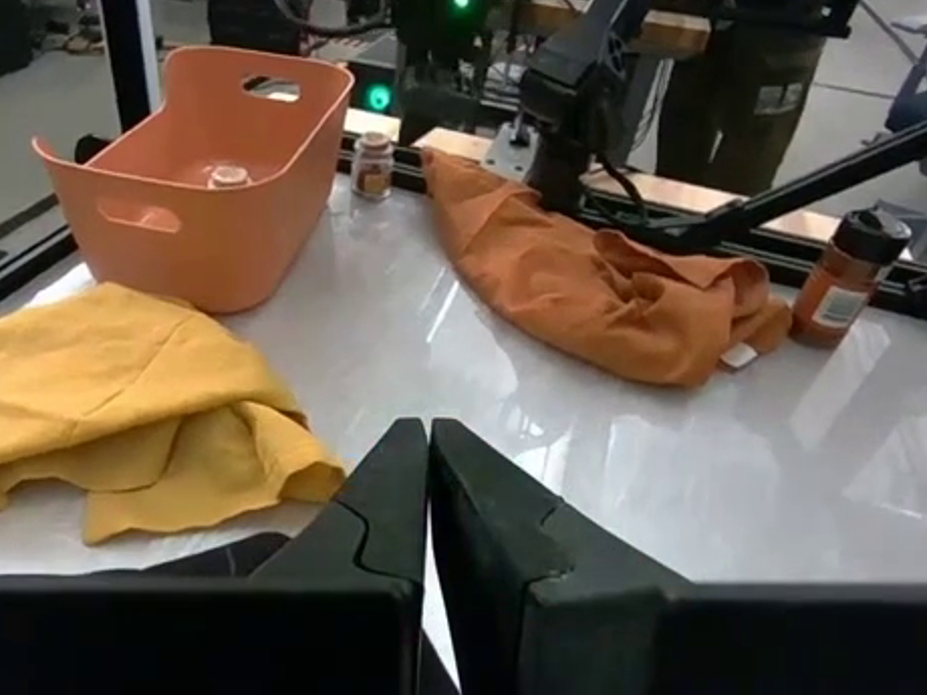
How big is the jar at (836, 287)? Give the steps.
Physical size ≈ 11.4 cm
Opposite edges: (801, 341), (886, 214)
Apparent size = √((886 - 801)² + (341 - 214)²) = 153 px
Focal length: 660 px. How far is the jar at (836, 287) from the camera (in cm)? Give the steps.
Depth = focal length × physical size / apparent size = 660 × 11.4 / 153 = 49.2 cm
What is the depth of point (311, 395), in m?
0.45
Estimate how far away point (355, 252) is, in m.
0.60
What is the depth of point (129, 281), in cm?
47.7
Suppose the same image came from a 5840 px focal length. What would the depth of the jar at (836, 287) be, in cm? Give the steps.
Depth = focal length × physical size / apparent size = 5840 × 11.4 / 153 = 435.1 cm
